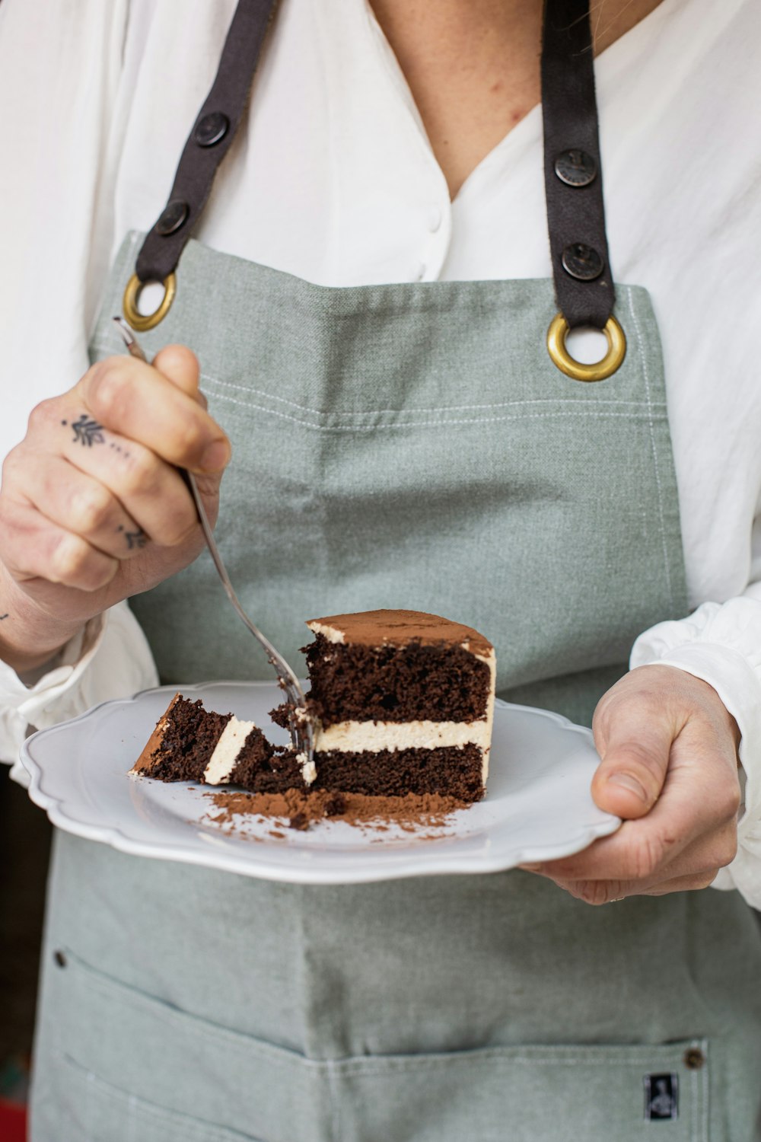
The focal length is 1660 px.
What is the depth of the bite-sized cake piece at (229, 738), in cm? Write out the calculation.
Endpoints: (145, 746), (306, 783)
True span ≈ 6.7 cm
Span in the image = √((306 - 145)² + (783 - 746)²) = 165 px
Distance from the camera = focal length · true span / span in the image = 1660 · 6.7 / 165 = 67.4 cm
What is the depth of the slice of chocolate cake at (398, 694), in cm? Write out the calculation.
Endpoints: (307, 701), (494, 701)
True span ≈ 8.0 cm
Span in the image = 494 - 307 = 187 px
Distance from the camera = focal length · true span / span in the image = 1660 · 8.0 / 187 = 71.0 cm
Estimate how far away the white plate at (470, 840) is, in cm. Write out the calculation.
Endpoints: (26, 773), (618, 822)
True span ≈ 22.1 cm
Span in the image = √((618 - 26)² + (822 - 773)²) = 594 px
Distance from the camera = focal length · true span / span in the image = 1660 · 22.1 / 594 = 61.8 cm
